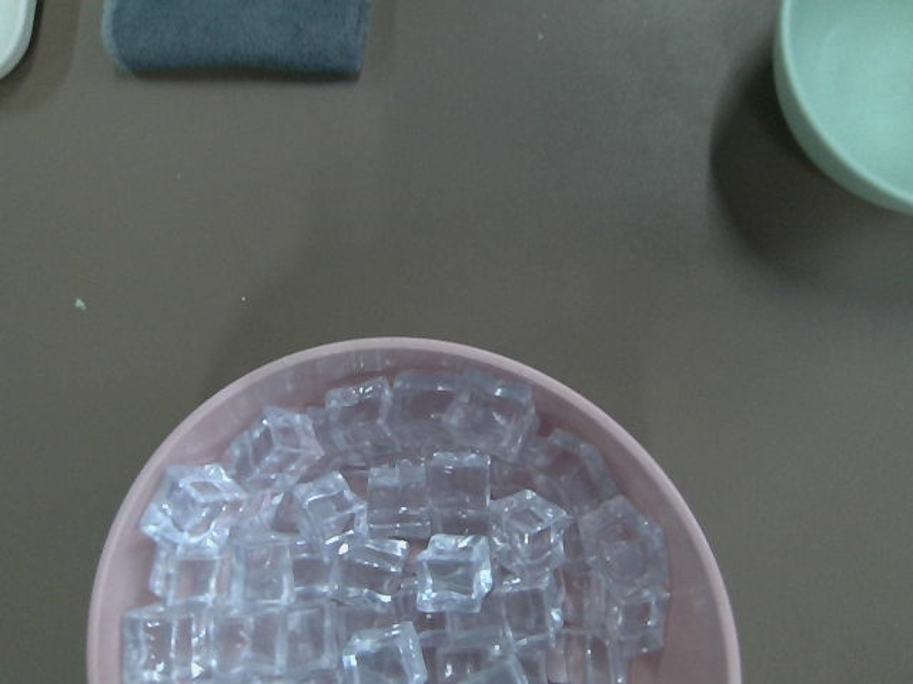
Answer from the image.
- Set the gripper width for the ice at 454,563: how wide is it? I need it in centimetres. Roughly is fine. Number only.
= 3
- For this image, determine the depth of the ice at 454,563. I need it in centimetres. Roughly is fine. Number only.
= 24
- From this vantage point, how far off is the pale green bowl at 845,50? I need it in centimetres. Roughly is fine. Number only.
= 27
